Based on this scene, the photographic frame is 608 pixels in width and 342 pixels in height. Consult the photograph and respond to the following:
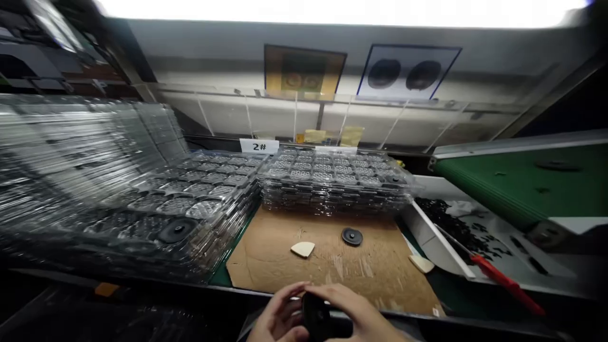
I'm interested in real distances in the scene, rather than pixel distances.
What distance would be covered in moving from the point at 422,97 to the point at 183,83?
1003mm

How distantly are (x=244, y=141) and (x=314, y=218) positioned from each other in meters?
0.619

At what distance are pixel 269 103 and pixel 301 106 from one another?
139 millimetres

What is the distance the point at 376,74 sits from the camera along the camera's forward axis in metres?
0.570

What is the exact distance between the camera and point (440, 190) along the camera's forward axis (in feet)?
2.154

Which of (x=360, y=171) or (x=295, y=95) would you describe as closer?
(x=360, y=171)

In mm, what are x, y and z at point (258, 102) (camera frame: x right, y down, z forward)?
(-186, -392, 633)

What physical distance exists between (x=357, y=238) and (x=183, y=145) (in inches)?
30.99

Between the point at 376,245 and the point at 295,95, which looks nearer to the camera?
the point at 376,245

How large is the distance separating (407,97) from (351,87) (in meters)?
0.240

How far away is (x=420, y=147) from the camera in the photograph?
2.387ft

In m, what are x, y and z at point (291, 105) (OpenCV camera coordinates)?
(-0.043, -0.371, 0.632)

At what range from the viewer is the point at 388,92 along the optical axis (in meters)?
0.605

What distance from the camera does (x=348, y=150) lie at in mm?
701

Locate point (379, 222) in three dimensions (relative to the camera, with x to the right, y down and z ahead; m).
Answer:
(0.278, 0.244, 0.521)

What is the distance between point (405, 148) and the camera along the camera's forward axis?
2.414 ft

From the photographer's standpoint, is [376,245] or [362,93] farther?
[362,93]

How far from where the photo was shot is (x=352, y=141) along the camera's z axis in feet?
2.387

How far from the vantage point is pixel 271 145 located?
2.577ft

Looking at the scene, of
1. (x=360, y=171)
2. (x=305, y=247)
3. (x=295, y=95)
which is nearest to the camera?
(x=305, y=247)

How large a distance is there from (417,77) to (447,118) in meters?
0.268

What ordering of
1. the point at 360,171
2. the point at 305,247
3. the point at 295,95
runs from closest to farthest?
the point at 305,247
the point at 360,171
the point at 295,95

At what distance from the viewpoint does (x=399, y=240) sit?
0.469 m
